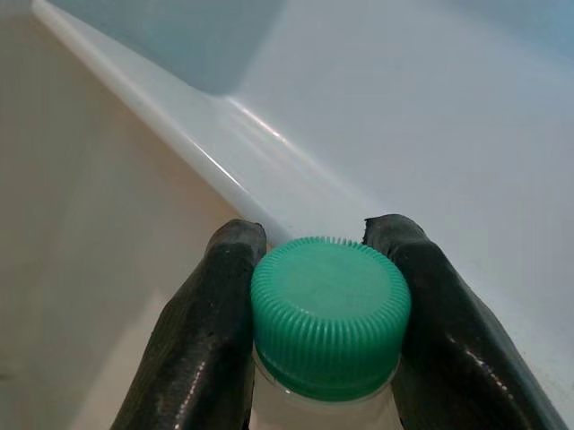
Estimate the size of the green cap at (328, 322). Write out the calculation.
True size ≈ 3.1 cm
Edge pixels: (321, 400), (336, 239)
Size in pixels = sqrt((336 - 321)^2 + (400 - 239)^2) = 162 px
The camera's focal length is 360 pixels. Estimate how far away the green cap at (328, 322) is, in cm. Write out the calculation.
Depth = focal length * true size / size in pixels = 360 * 3.1 / 162 = 6.9 cm
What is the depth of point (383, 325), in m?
0.060
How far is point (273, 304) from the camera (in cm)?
6.3
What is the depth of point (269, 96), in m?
0.172
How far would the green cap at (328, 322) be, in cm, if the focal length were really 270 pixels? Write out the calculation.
Depth = focal length * true size / size in pixels = 270 * 3.1 / 162 = 5.2 cm
